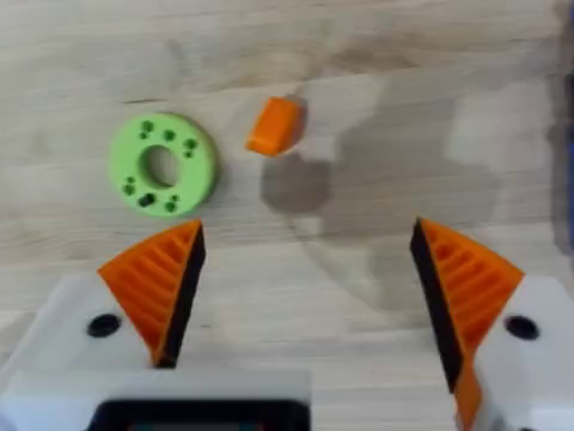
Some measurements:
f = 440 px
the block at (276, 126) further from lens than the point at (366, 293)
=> No.
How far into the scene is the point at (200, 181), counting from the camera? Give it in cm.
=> 36.7 centimeters.
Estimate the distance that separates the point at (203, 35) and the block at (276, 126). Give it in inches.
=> 4.9 inches.
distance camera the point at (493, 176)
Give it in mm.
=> 358 millimeters.
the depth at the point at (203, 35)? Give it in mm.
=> 362 millimeters.
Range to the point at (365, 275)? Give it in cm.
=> 38.9 centimeters.
